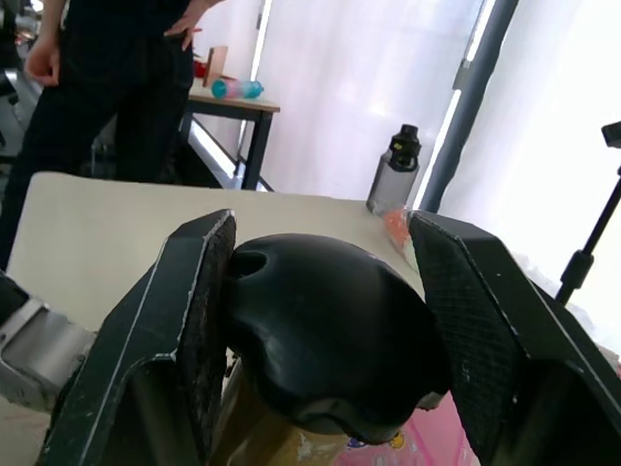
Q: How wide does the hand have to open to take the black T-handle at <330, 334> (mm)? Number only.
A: 43
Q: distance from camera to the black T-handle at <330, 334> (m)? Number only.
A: 0.070
